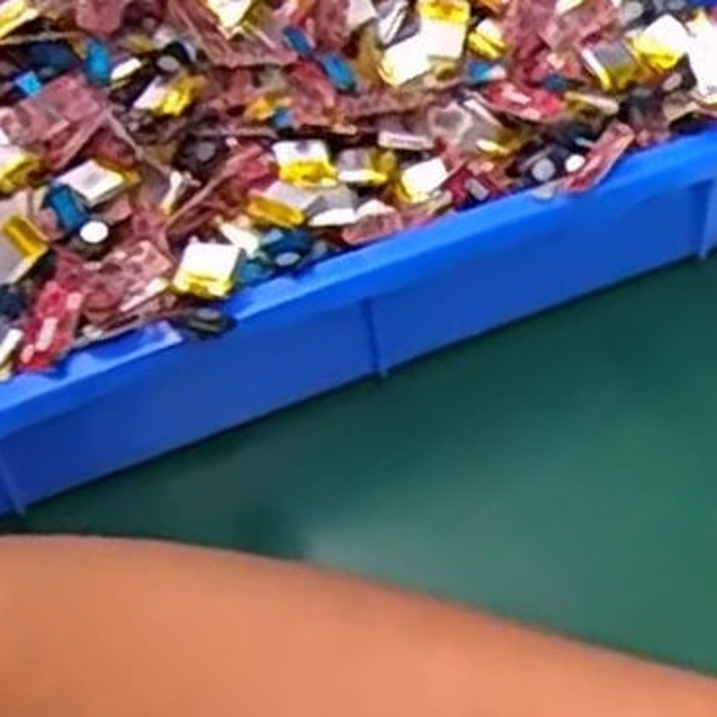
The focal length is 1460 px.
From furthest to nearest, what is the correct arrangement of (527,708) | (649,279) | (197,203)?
(649,279), (197,203), (527,708)

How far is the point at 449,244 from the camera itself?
0.451 m

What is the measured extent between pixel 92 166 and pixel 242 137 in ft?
0.172

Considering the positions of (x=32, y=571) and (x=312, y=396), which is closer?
(x=32, y=571)

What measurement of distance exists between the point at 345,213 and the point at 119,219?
0.072 metres

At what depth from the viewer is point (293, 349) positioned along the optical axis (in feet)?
1.505

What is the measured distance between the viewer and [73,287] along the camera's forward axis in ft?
1.441

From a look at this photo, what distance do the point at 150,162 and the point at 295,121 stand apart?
52mm

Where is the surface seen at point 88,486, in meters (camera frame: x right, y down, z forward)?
(-0.087, 0.041, 0.476)

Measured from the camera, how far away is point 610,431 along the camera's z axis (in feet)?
1.537

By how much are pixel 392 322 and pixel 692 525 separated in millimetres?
113

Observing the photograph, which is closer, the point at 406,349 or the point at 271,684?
the point at 271,684

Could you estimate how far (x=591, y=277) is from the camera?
50.1 cm

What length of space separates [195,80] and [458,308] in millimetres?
117

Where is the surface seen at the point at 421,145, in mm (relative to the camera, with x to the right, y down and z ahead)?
(21, -72, 490)

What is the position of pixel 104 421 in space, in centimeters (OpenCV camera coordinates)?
(-7.8, 1.9, 44.9)

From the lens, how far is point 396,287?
456mm

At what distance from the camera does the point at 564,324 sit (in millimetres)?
503

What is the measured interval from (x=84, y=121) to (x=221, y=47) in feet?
0.175

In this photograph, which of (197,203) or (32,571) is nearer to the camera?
(32,571)

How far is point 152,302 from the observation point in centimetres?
44.1

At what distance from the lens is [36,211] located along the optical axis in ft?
1.515

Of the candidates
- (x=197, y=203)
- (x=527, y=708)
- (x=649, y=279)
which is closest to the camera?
(x=527, y=708)
